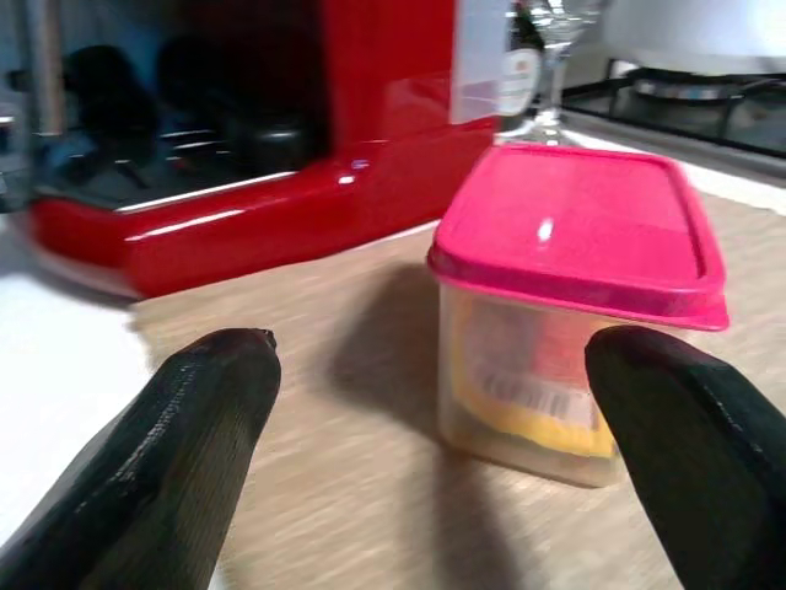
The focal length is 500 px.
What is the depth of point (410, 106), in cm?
24.8
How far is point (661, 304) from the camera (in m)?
0.107
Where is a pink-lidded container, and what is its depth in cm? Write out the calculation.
Pixel: (563, 242)
Edges: (441, 304), (721, 330)
Span in pixels = sqrt((721 - 441)^2 + (330 - 304)^2) = 281 px
Actual span: about 6.4 cm
Distance from the camera = focal length * actual span / span in pixels = 500 * 6.4 / 281 = 11.4 cm
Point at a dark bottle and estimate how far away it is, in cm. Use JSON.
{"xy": [525, 43], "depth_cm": 38.4}
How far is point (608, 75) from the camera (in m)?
0.532
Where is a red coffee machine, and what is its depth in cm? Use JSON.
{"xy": [249, 177], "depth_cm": 25.3}
